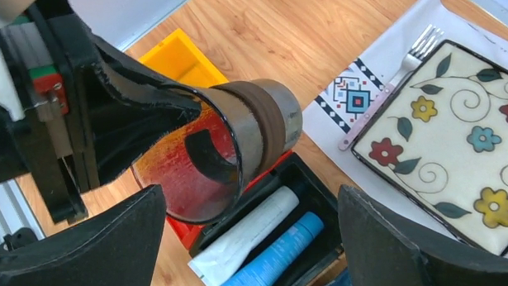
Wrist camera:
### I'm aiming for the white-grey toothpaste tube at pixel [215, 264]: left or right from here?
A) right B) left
B

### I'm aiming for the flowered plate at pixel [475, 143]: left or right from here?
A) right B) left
A

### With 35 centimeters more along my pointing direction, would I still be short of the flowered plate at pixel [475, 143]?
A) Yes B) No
B

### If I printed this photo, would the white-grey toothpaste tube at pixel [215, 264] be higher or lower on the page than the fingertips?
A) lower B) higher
A

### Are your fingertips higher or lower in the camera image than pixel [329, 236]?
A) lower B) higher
B

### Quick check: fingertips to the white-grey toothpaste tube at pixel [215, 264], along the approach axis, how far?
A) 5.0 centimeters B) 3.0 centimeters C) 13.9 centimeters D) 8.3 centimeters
D

